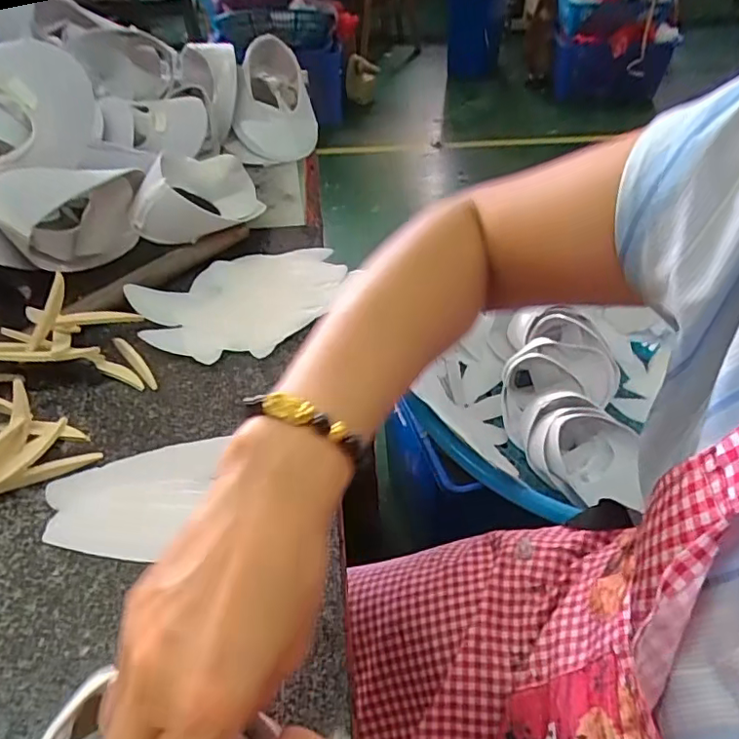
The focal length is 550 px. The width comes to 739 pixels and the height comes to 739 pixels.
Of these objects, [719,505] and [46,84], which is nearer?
[719,505]

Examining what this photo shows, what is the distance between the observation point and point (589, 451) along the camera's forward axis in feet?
2.31

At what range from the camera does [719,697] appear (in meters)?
0.21

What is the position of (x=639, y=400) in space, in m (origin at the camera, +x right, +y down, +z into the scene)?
(0.394, 0.045, 0.806)

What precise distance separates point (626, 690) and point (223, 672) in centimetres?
23.5

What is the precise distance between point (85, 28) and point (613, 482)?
84.3 cm

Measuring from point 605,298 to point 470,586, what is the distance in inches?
10.52

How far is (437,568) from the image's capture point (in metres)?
0.48

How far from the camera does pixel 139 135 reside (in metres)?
0.63

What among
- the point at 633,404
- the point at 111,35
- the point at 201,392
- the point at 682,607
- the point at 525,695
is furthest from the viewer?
the point at 633,404

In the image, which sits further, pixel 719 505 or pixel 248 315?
pixel 248 315

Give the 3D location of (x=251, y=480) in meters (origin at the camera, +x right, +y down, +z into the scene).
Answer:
(-0.047, 0.044, 0.218)

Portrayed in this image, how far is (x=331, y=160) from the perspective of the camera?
226.3 centimetres

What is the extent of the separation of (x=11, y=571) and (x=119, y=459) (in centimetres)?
9.0

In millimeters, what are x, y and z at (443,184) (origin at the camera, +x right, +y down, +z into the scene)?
(309, -776, 2318)

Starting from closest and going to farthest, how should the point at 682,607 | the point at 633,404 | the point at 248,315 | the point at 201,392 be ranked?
1. the point at 682,607
2. the point at 201,392
3. the point at 248,315
4. the point at 633,404

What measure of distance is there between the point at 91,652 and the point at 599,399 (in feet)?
2.16

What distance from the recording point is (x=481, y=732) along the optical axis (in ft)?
1.29

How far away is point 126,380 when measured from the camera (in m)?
0.44

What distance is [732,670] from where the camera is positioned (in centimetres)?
20.5

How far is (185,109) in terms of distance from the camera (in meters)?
0.66

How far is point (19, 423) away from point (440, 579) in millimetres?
340
